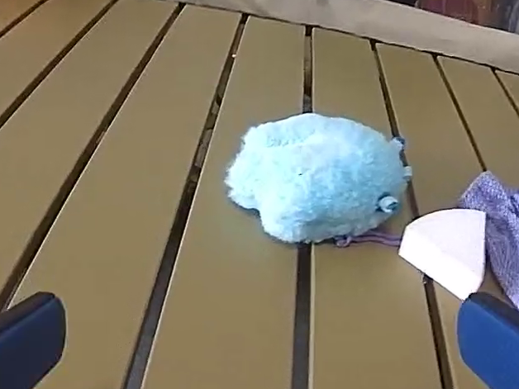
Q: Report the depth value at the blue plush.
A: ~28.0 cm
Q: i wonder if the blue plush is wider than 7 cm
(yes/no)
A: Yes
